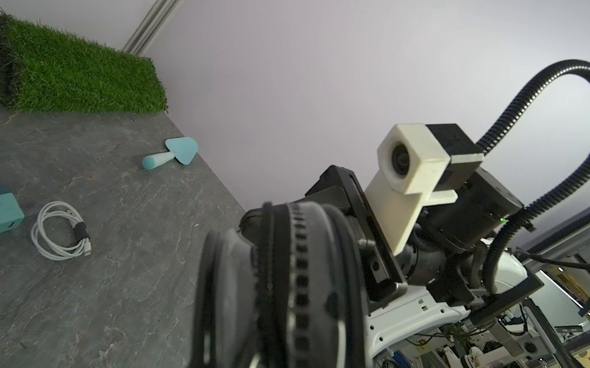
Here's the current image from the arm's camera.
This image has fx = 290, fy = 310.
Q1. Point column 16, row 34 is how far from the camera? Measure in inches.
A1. ~16 in.

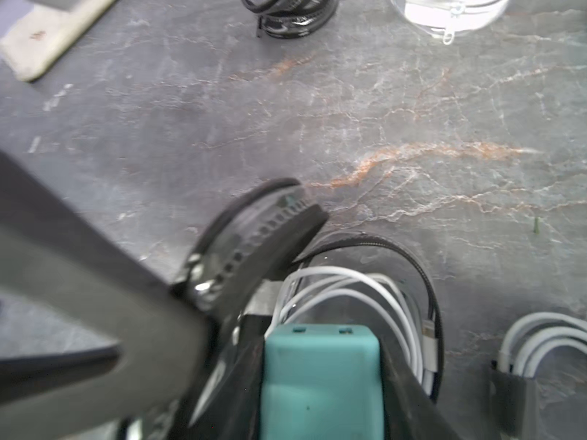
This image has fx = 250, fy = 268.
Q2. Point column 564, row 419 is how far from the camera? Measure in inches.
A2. ~4 in.

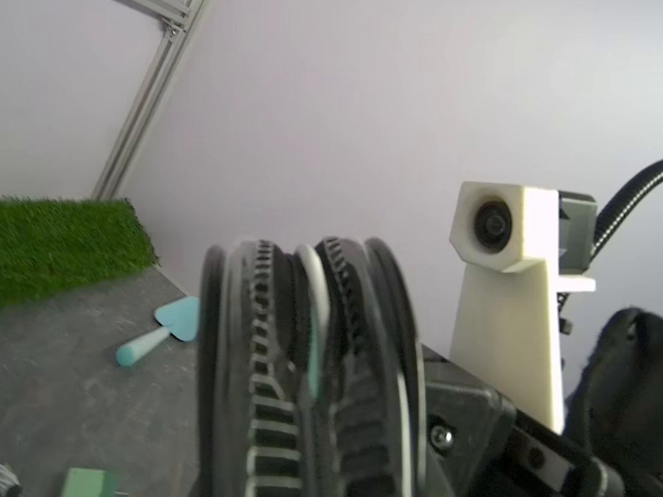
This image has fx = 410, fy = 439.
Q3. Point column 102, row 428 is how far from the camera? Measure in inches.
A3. ~19 in.

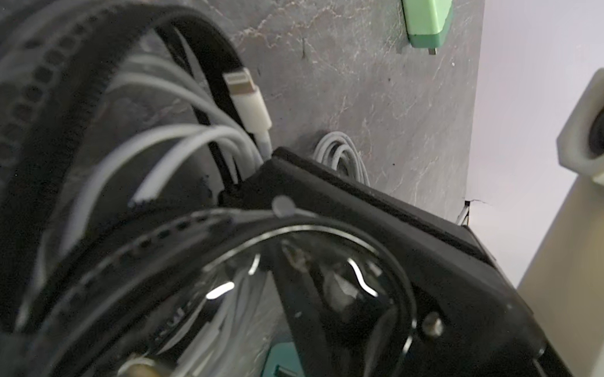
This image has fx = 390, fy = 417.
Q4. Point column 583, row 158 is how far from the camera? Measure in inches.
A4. ~4 in.

